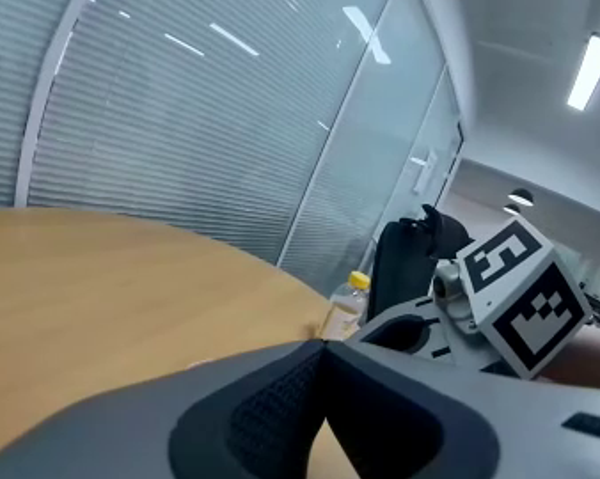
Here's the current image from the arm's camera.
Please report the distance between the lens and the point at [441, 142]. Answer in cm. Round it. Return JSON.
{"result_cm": 255}

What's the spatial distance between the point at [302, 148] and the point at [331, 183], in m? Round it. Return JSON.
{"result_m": 0.33}

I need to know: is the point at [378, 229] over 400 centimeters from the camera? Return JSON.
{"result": false}

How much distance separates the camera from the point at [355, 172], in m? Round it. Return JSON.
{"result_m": 1.58}

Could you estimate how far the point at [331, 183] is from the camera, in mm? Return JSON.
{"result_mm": 1448}

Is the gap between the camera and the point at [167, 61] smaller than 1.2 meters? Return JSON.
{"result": true}

